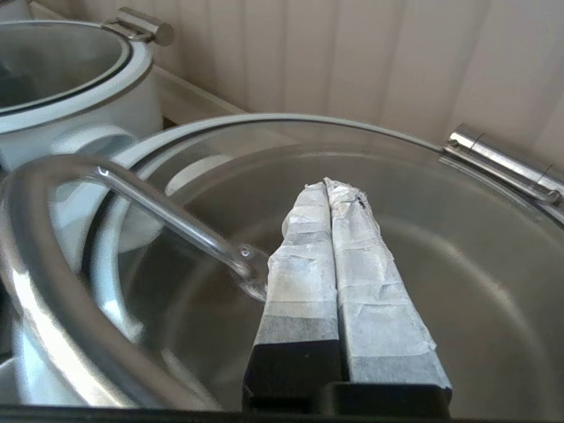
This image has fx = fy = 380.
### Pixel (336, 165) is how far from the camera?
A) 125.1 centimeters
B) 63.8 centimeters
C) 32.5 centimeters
C

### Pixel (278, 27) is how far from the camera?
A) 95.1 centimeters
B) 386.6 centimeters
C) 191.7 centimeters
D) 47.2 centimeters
D

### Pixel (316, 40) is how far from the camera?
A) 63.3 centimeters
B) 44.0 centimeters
B

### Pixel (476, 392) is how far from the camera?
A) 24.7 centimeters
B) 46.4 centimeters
A

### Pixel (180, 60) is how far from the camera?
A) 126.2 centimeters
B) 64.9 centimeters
B

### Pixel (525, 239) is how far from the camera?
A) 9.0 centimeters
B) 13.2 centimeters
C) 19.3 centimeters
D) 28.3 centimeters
D

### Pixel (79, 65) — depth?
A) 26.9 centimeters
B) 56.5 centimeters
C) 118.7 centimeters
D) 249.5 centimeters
B

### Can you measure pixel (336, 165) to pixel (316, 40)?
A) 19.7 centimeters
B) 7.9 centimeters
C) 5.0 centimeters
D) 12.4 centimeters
A

